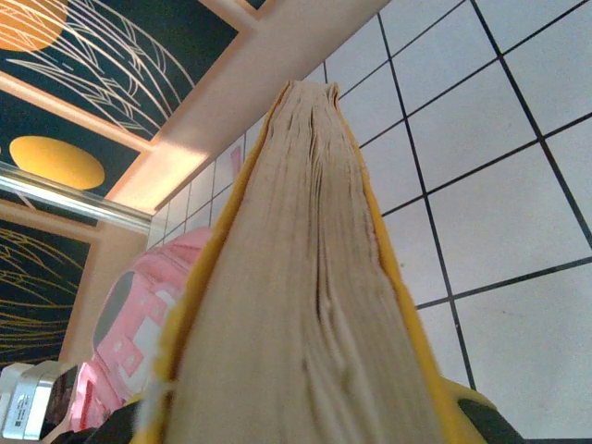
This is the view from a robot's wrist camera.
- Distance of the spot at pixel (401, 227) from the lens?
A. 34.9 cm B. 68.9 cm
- A
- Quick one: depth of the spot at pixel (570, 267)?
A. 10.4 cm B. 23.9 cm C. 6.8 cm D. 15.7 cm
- B
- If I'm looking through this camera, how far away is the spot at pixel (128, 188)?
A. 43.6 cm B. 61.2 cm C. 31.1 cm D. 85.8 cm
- D
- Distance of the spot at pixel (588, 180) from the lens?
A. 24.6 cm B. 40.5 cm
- A
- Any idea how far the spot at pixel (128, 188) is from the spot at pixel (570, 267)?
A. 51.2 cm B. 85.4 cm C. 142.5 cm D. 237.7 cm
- B
